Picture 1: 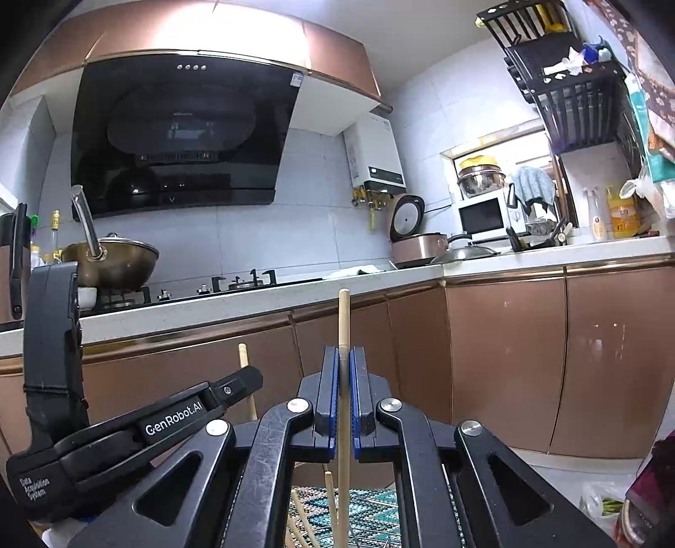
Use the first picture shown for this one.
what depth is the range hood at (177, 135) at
about 625 millimetres

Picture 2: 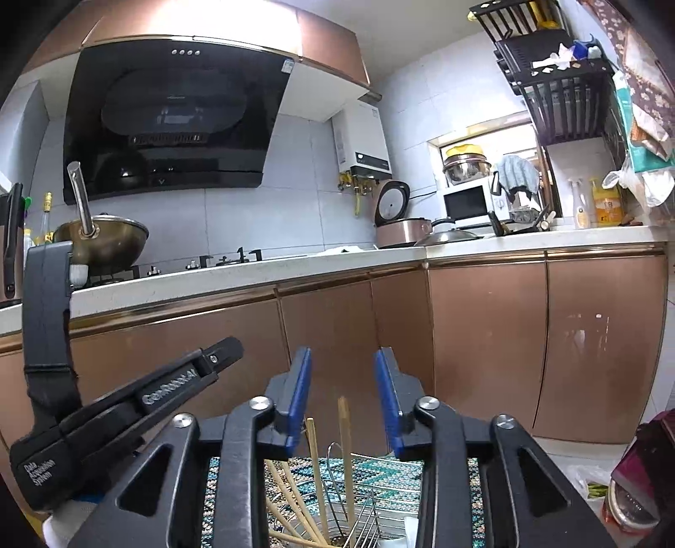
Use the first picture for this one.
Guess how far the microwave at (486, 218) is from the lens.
about 1188 millimetres

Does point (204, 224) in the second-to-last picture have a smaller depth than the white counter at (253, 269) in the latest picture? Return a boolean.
false

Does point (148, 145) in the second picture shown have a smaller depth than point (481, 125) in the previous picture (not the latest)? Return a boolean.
true

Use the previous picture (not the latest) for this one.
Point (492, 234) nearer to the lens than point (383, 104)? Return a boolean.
true

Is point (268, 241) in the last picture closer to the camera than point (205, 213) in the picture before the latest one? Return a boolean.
false

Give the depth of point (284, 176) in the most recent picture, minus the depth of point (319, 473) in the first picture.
655 millimetres

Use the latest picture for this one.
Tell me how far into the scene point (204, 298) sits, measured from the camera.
about 445 millimetres

